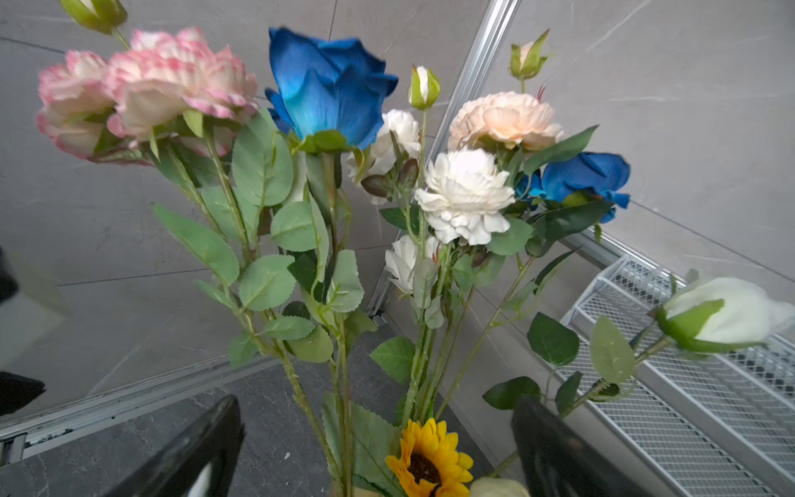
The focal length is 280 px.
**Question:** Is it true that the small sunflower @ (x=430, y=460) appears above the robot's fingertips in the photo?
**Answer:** no

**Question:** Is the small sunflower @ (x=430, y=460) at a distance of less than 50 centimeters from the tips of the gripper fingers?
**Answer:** yes

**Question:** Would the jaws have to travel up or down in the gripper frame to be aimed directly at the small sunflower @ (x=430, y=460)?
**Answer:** down

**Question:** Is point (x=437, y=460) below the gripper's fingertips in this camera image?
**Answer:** yes

